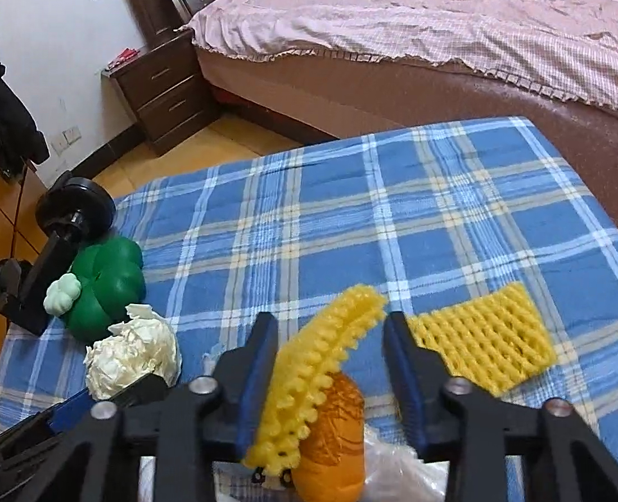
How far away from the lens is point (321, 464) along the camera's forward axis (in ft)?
0.32

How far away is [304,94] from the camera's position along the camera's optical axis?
40.49 inches

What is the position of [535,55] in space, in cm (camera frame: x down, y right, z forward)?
(-38.5, 44.6, 49.5)

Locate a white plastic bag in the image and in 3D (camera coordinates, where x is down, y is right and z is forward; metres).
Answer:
(401, 479), at (0.091, 0.035, 0.111)

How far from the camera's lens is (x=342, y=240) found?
9.21 inches

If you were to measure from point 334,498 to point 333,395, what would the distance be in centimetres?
3.8

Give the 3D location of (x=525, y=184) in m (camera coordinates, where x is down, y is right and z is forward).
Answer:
(-0.049, 0.165, 0.223)

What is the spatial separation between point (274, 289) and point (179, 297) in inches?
2.91

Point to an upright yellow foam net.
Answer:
(314, 372)

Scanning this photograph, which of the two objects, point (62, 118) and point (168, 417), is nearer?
point (168, 417)

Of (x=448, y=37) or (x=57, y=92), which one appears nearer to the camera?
(x=448, y=37)

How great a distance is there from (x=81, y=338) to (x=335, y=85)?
0.89m

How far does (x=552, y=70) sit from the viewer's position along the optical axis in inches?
18.42

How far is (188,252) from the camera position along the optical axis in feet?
0.87

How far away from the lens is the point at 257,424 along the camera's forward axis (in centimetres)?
8.1

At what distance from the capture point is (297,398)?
0.314 feet

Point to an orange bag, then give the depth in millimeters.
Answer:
(333,456), 99 millimeters

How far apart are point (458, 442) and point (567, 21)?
1.10m

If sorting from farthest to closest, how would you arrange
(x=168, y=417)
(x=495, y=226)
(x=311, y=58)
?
(x=311, y=58) > (x=495, y=226) > (x=168, y=417)

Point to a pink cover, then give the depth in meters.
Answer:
(440, 29), 0.646 meters

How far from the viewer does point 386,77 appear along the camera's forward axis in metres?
0.73
